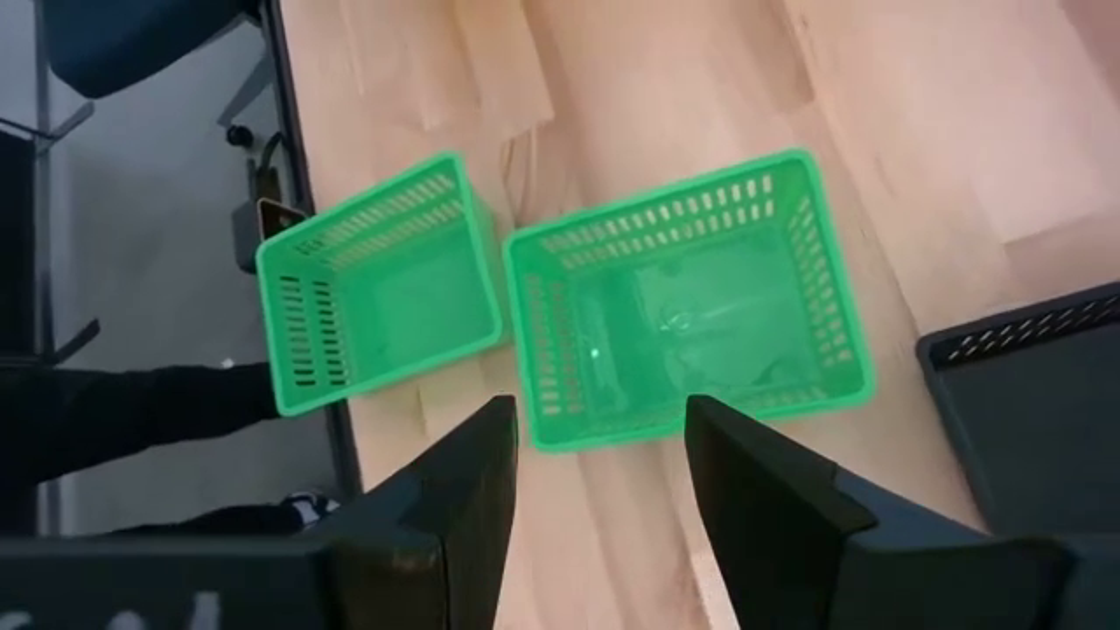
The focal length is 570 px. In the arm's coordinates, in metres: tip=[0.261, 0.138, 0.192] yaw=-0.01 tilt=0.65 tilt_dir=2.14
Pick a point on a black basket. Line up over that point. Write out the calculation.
Black basket: pixel (1021, 368)
Going straight down, the gripper lands at: (723, 417)
Gap right in the picture ≈ 0.131 m
Gap up in the picture ≈ 0.022 m
Picture right, in the arm's axes = (cos(yaw), sin(yaw)) = (cos(-0.01), sin(-0.01)) = (1.000, -0.010)
Picture up, in the arm's axes = (-sin(yaw), cos(yaw)) = (0.010, 1.000)
Move = gap right · picture right + gap up · picture up = 0.131 · (1.000, -0.010) + 0.022 · (0.010, 1.000) = (0.131, 0.021) m
Target = tip + move = (0.261, 0.138) + (0.131, 0.021) = (0.392, 0.159) m
Length of the move = √(0.131² + 0.021²) = 0.133 m
Lined up before moving (within 0.02 m)? 0.133 ≥ 0.02, so no
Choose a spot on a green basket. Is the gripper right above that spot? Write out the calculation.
Green basket: pixel (683, 289)
Going straight down, the gripper lands at: (723, 417)
Gap right in the picture ≈ -0.018 m
Gap up in the picture ≈ 0.070 m
Picture right, in the arm's axes = (cos(yaw), sin(yaw)) = (cos(-0.01), sin(-0.01)) = (1.000, -0.010)
Picture up, in the arm's axes = (-sin(yaw), cos(yaw)) = (0.010, 1.000)
Move = gap right · picture right + gap up · picture up = -0.018 · (1.000, -0.010) + 0.070 · (0.010, 1.000) = (-0.017, 0.070) m
Target = tip + move = (0.261, 0.138) + (-0.017, 0.070) = (0.244, 0.208) m
Length of the move = √((-0.017)² + 0.070²) = 0.072 m
Lined up (within 0.02 m)? 0.072 ≥ 0.02, so no
